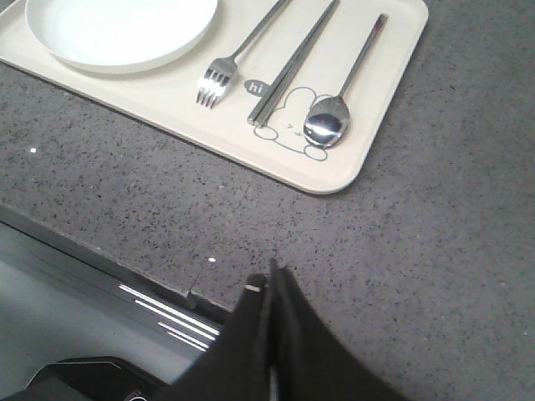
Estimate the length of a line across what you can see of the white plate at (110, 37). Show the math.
Physical span ~ 15.5 cm
Edges: (36, 36), (201, 36)
Span in the image = 201 - 36 = 165 px
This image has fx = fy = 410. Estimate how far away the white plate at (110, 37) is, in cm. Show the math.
Depth = focal length * physical span / span in the image = 410 * 15.5 / 165 = 38.5 cm
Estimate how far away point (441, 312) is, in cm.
28.6
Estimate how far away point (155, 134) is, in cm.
35.4
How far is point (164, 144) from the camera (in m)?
0.349
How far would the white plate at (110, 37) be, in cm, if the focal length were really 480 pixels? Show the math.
Depth = focal length * physical span / span in the image = 480 * 15.5 / 165 = 45.1 cm
